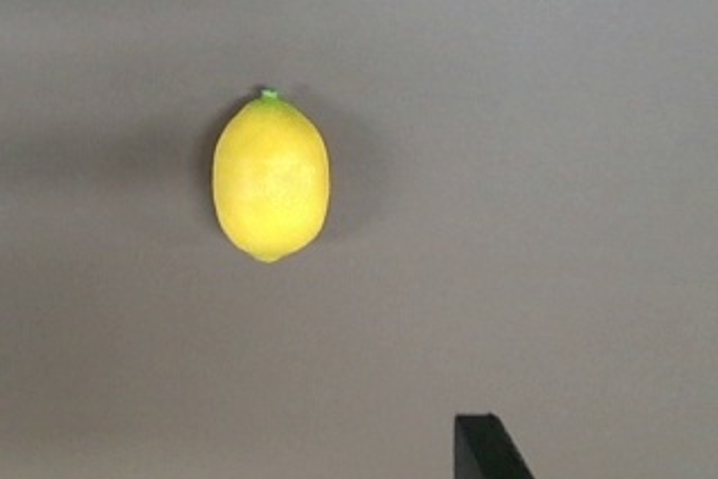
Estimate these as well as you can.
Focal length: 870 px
The estimated depth of the lemon from the camera is 44 cm.
The span of the lemon from edge to edge is 7 cm.
